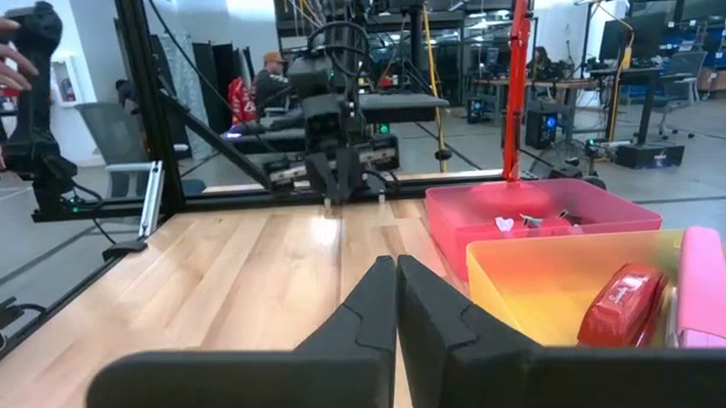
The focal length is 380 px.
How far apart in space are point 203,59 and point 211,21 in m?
0.49

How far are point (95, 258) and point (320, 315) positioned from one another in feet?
1.41

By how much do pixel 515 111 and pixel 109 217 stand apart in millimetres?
793

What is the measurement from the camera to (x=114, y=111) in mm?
2200

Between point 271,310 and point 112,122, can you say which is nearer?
point 271,310

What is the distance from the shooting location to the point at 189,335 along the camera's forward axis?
388 mm

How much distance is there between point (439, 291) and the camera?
0.08 meters

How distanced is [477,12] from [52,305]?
18.975ft

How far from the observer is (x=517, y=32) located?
59.6 centimetres

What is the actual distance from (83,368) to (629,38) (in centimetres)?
449.3

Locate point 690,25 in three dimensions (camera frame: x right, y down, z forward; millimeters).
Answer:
(4159, -2272, 4824)

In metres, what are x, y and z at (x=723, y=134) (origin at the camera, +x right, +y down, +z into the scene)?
(4.386, -0.850, 4.616)

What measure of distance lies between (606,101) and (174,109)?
4262 millimetres

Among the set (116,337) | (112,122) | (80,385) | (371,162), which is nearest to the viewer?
(80,385)

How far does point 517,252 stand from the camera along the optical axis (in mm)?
416

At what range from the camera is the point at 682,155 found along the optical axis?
362.3 cm

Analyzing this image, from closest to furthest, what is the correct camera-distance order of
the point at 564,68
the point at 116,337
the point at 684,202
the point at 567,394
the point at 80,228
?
1. the point at 567,394
2. the point at 116,337
3. the point at 80,228
4. the point at 684,202
5. the point at 564,68

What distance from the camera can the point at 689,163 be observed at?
12.142ft

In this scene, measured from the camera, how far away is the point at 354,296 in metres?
0.08

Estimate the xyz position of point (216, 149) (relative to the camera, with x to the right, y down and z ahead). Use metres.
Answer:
(-0.279, -0.104, 0.719)

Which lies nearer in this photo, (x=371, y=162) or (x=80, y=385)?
(x=80, y=385)

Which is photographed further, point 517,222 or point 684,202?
point 684,202

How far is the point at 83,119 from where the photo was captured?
207.4 centimetres
